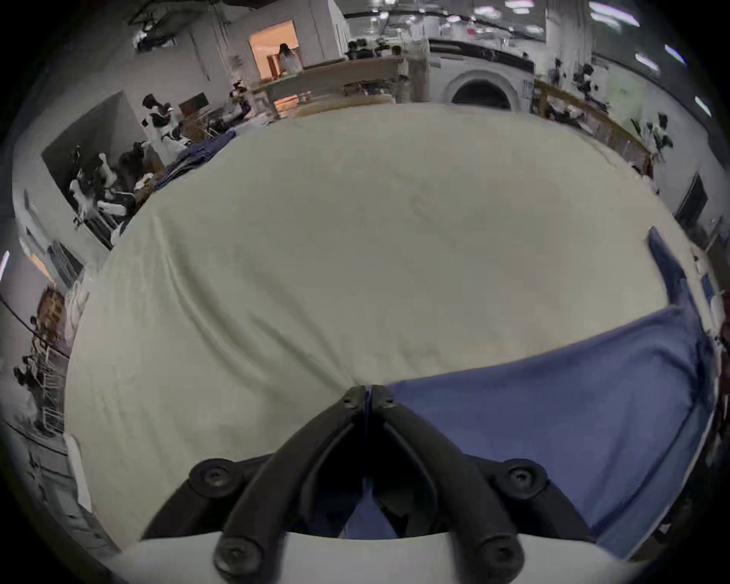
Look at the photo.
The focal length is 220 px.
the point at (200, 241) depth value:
22.1 centimetres
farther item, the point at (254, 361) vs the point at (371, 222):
the point at (371, 222)
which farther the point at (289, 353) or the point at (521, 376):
the point at (289, 353)
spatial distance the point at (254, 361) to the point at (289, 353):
2.9 centimetres
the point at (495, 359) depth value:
11.9 centimetres
